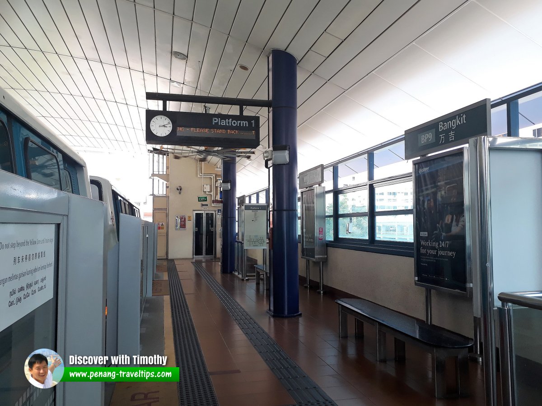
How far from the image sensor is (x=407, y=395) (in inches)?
122

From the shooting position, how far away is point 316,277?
27.0ft

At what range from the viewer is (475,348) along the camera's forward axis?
153 inches

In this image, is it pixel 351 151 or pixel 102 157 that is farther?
pixel 102 157

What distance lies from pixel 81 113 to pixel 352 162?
8.85 m

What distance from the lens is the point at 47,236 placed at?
103 cm

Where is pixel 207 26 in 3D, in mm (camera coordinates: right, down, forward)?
(-925, -2559, 5809)

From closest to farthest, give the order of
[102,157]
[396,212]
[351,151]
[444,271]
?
[444,271] < [396,212] < [351,151] < [102,157]

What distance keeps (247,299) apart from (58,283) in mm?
6216

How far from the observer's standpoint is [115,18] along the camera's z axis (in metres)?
6.19

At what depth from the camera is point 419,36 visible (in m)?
4.57

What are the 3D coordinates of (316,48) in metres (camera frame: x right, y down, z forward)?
(0.63, -2.12, 5.52)

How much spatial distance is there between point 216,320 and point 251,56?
13.2ft

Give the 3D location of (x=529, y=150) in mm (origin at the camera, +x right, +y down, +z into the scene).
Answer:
(1759, -355, 2734)

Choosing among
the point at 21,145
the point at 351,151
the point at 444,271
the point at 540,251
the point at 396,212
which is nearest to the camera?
the point at 21,145

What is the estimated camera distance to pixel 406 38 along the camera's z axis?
466cm

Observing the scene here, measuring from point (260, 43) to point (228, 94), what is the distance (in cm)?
256

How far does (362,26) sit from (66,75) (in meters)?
7.14

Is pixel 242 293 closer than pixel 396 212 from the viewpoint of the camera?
No

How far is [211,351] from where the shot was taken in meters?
4.20

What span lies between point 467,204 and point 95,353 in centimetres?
353

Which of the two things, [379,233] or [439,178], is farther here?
[379,233]

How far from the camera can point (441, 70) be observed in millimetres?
4809
